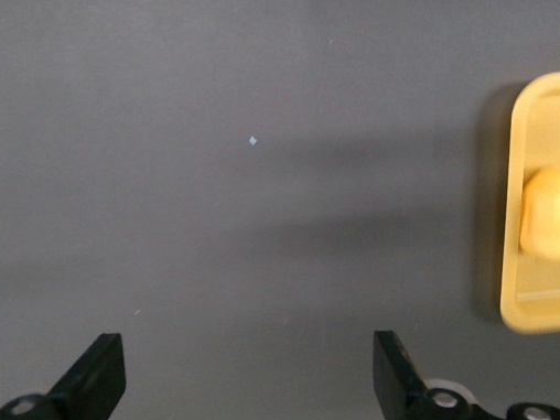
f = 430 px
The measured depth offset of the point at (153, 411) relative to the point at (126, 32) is 5.3 in.
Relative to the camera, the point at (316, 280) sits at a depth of 18.1 in.
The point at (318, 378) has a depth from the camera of 19.7 in.
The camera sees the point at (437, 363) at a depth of 19.7 in.
